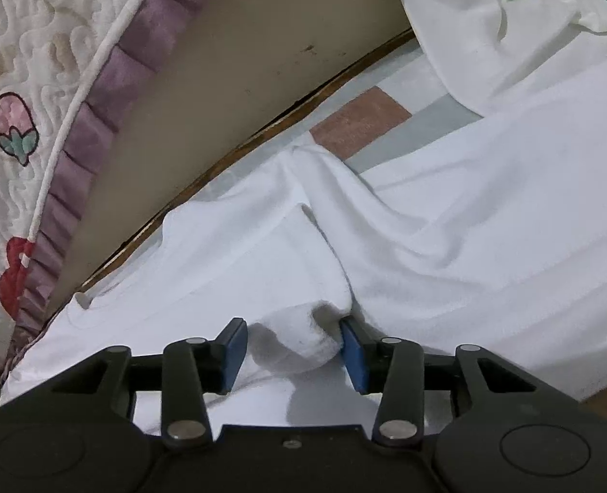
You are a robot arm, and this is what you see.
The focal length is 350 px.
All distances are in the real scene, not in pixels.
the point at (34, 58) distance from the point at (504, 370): 38 cm
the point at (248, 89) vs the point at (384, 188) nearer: the point at (384, 188)
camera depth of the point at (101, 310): 28 cm
